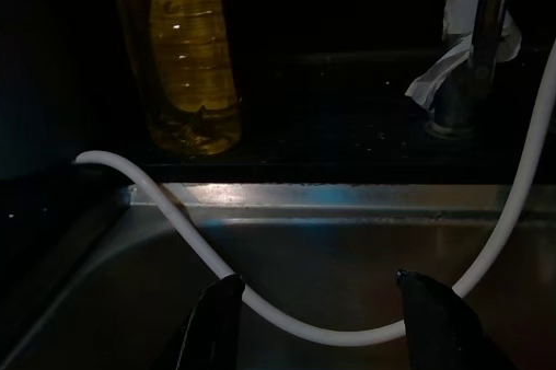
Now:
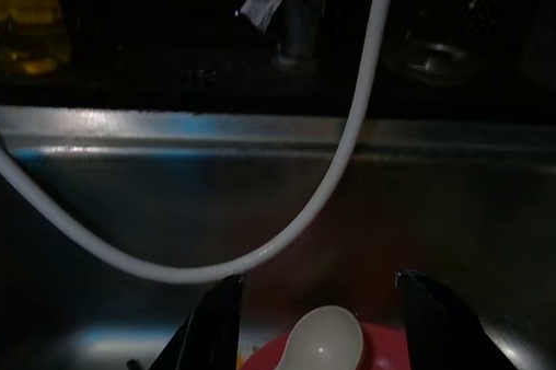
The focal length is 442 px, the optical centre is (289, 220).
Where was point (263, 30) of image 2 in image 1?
[426, 108]
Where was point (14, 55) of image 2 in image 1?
[198, 139]
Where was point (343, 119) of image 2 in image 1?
[504, 186]
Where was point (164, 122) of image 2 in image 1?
[325, 193]
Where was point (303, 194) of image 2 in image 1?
[461, 261]
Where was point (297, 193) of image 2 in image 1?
[454, 260]
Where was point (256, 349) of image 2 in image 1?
out of view
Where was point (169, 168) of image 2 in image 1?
[328, 236]
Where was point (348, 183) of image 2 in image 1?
[510, 251]
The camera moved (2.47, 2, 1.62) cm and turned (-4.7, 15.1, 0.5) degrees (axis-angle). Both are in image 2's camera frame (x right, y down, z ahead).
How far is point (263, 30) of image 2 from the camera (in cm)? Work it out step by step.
Same point in image 1: (426, 108)
Lens distortion: small
With the camera's turn undone = (426, 108) rotated by (4.7, -15.1, -0.5) degrees = (306, 74)
Parallax in y = 74 - 30 = 44 px
Pixels from centre = 74 - 220 = -146 px
Depth = (focal length * move down - pixels from centre * move ahead) / parallax = (442 * 2 - (-146) * 1.62) / 44 = (884 - (-236.52)) / 44 = 1120.52 / 44 = 25.5 cm
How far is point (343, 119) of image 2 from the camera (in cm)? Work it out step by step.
Same point in image 1: (504, 186)
Lens distortion: small
With the camera's turn undone = (504, 186) rotated by (4.7, -15.1, -0.5) degrees = (374, 152)
Parallax in y = 152 - 119 = 33 px
Pixels from centre = 152 - 220 = -68 px
Depth = (focal length * move down - pixels from centre * move ahead) / parallax = (442 * 2 - (-68) * 1.62) / 33 = (884 - (-110.16)) / 33 = 994.16 / 33 = 30.1 cm
